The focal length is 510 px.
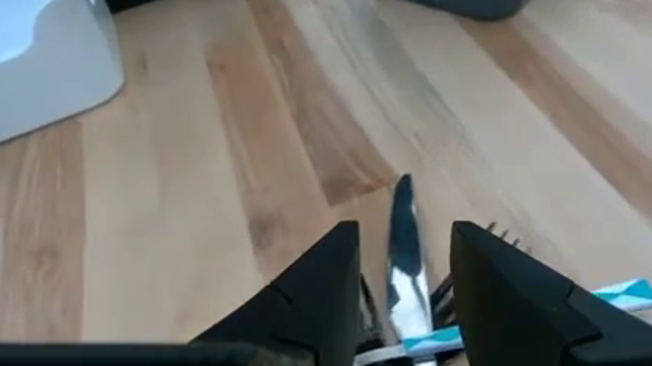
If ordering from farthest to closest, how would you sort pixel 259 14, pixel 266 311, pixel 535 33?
pixel 259 14
pixel 535 33
pixel 266 311

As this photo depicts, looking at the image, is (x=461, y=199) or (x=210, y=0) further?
(x=210, y=0)

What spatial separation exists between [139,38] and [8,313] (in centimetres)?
24.0

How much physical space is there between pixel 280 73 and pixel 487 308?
0.296 meters

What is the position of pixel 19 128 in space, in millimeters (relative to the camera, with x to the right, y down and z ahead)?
(-209, -38, 360)

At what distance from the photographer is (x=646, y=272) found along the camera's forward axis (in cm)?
21.3

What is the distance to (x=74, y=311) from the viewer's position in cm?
26.3

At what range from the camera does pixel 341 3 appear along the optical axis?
15.73 inches

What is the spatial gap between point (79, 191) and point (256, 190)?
0.114m

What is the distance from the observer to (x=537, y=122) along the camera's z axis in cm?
28.0

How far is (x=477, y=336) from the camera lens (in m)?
0.088

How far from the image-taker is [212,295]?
9.95 inches

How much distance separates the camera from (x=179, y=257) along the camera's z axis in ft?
0.889

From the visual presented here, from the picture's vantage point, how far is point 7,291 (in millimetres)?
281

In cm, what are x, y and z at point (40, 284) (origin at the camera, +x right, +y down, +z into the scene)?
(-14.8, 5.3, 27.8)

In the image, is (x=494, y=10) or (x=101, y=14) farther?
(x=101, y=14)

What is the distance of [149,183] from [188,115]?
5.9 cm

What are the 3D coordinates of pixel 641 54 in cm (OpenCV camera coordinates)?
(19.4, -7.9, 29.7)

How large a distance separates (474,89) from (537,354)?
0.859 feet

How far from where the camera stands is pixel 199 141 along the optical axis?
327 millimetres

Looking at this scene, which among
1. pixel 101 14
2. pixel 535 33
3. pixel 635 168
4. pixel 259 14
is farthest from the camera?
pixel 259 14

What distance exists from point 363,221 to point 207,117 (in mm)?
140

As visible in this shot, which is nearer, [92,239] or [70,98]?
[92,239]
